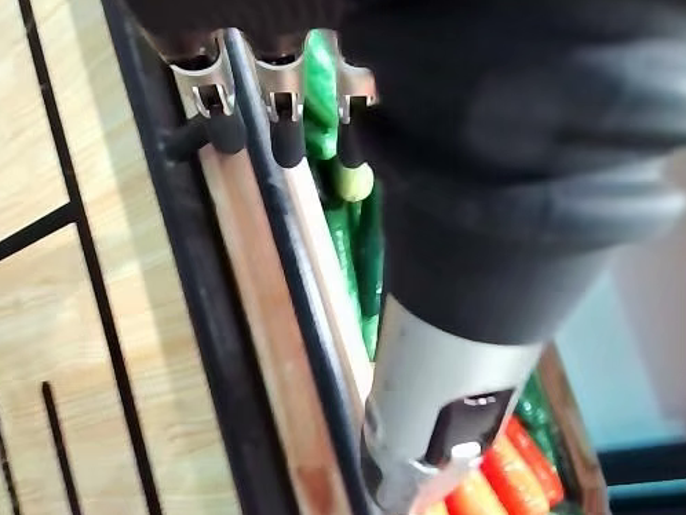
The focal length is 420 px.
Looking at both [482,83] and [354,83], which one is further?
[354,83]

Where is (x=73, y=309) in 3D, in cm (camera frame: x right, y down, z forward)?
(-12.3, 2.4, 18.8)

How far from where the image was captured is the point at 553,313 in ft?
0.22

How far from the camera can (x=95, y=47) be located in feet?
0.55

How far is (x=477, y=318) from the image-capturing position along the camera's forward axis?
67 mm

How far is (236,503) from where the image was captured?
0.16 metres

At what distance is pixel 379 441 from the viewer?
0.10 m

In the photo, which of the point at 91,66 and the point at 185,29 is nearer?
the point at 185,29

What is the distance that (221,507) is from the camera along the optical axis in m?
0.16

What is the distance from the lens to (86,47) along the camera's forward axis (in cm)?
17.1

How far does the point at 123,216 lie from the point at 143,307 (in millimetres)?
39

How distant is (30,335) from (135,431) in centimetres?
7.7

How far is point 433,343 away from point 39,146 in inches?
8.17

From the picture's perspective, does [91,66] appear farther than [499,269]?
Yes

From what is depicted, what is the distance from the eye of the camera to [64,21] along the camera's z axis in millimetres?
175

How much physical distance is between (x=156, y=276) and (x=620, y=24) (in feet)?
0.54

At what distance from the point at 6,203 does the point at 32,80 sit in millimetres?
62

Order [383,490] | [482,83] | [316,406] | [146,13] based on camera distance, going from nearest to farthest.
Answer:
[482,83] → [146,13] → [383,490] → [316,406]

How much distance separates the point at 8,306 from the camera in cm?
20.6

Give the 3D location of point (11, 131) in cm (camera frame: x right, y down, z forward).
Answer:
(-16.0, -6.1, 19.8)

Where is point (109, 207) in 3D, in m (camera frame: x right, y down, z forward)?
(-0.098, -0.021, 0.173)

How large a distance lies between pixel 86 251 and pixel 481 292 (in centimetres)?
17.8

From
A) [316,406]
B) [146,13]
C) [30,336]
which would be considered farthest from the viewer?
[30,336]
